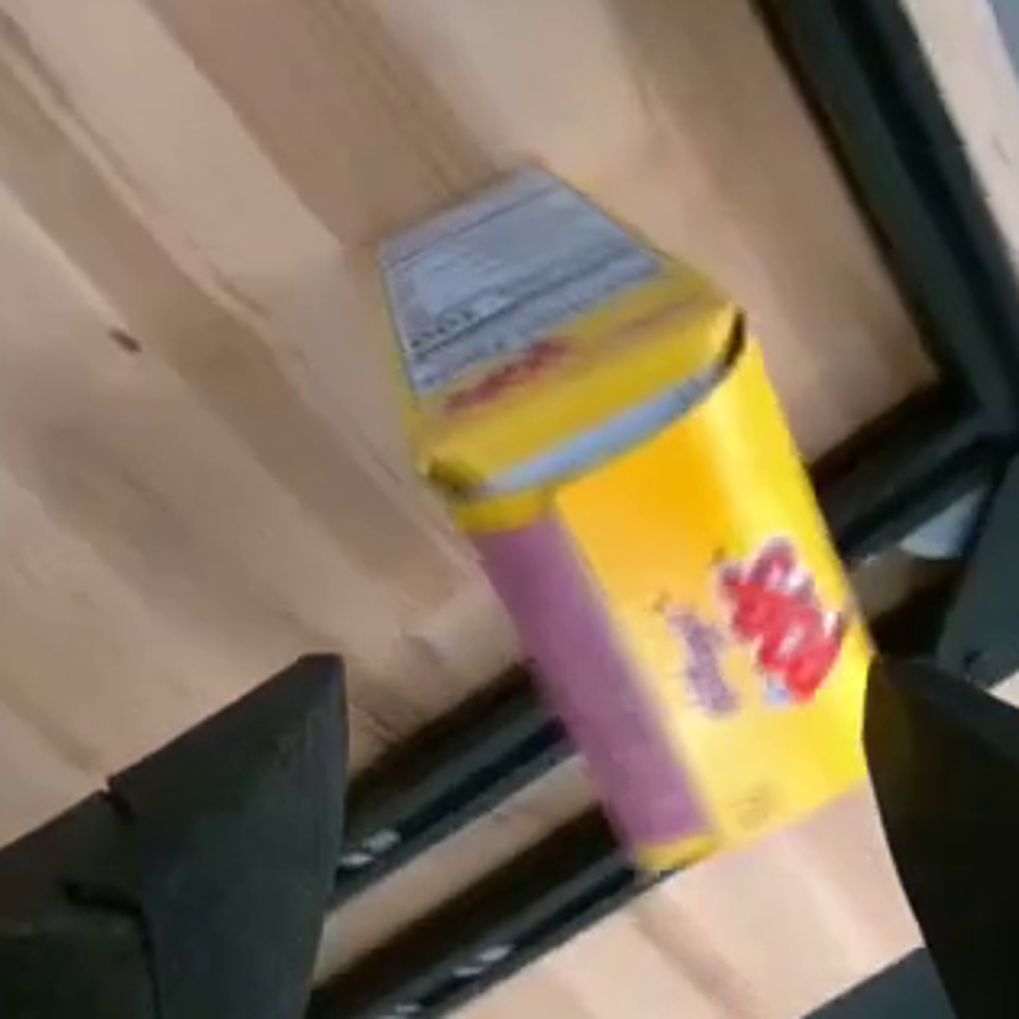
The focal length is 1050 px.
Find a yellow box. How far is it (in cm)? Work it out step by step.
Pixel: (603, 441)
Endpoints: (493, 580), (786, 428)
Apparent span = √((786 − 493)² + (580 − 428)²) = 330 px
Real span ≈ 3.7 cm
Distance = focal length × real span ÷ apparent span = 1050 × 3.7 ÷ 330 = 11.8 cm
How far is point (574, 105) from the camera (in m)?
0.214
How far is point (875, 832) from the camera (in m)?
0.315
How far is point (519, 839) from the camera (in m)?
0.287
